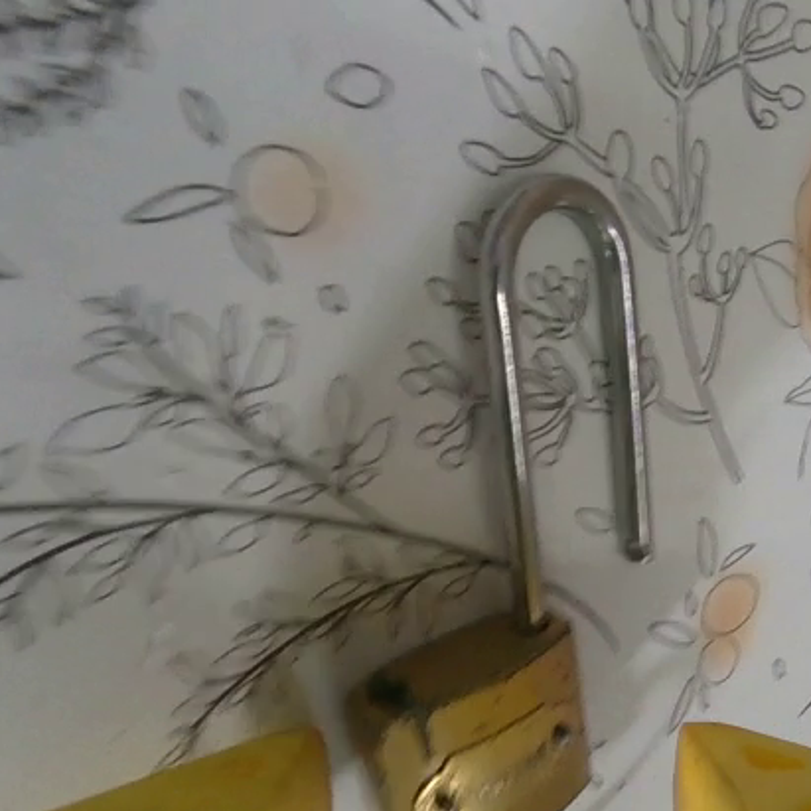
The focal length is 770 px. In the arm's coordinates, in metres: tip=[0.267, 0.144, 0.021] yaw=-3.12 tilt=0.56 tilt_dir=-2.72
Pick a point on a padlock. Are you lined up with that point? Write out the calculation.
Padlock: at (470, 729)
Where the gripper would land: (504, 766)
Offset right in the image ~ -0.005 m
Offset up in the image ~ 0.007 m
Image right, in the arm's axes = (cos(yaw), sin(yaw)) = (cos(-3.12), sin(-3.12)) = (-1.000, -0.022)
Image up, in the arm's axes = (-sin(yaw), cos(yaw)) = (0.022, -1.000)
Move = offset right * image right + offset up * image up = -0.005 * (-1.000, -0.022) + 0.007 * (0.022, -1.000) = (0.005, -0.007) m
New position = tip + move = (0.267, 0.144) + (0.005, -0.007) = (0.272, 0.137) m
Length of the move = sqrt(0.005**2 + (-0.007)**2) = 0.009 m
Lined up (within 0.02 m)? 0.009 < 0.02, so yes
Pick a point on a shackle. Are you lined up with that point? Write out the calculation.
Shackle: at (549, 192)
Where the gripper would land: (504, 766)
Offset right in the image ~ 0.012 m
Offset up in the image ~ 0.068 m
Image right, in the arm's axes = (cos(yaw), sin(yaw)) = (cos(-3.12), sin(-3.12)) = (-1.000, -0.022)
Image up, in the arm's axes = (-sin(yaw), cos(yaw)) = (0.022, -1.000)
Move = offset right * image right + offset up * image up = 0.012 * (-1.000, -0.022) + 0.068 * (0.022, -1.000) = (-0.011, -0.068) m
New position = tip + move = (0.267, 0.144) + (-0.011, -0.068) = (0.256, 0.076) m
Length of the move = sqrt((-0.011)**2 + (-0.068)**2) = 0.069 m
Lined up (within 0.02 m)? 0.069 >= 0.02, so no
